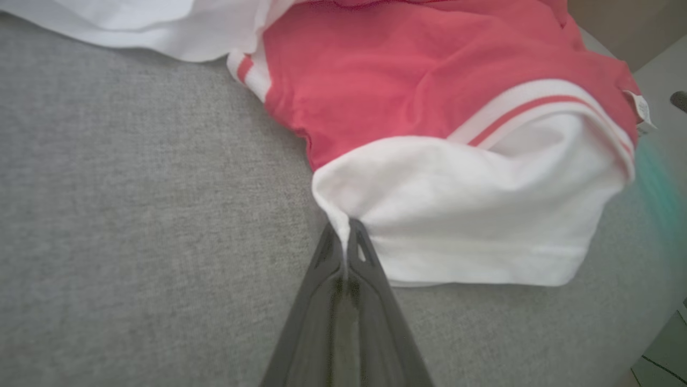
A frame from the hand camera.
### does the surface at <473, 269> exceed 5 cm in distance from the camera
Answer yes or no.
yes

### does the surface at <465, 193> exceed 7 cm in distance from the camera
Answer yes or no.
yes

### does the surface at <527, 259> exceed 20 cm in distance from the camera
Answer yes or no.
no

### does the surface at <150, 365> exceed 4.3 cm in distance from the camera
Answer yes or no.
yes

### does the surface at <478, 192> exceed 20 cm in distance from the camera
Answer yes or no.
no

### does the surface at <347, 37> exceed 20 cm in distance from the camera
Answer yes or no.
no

